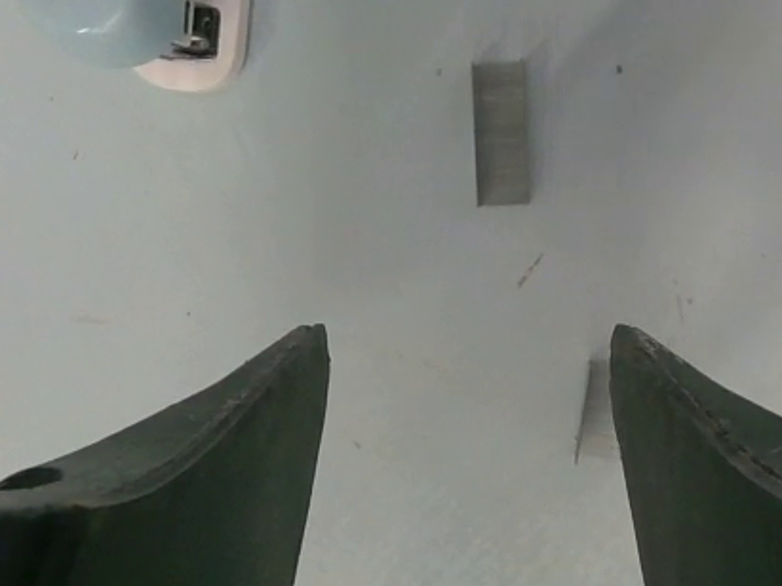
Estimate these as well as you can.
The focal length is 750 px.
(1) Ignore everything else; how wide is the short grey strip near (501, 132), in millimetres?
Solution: 14
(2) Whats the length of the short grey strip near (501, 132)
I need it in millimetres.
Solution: 36
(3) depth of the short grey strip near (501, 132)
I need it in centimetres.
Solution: 19.2
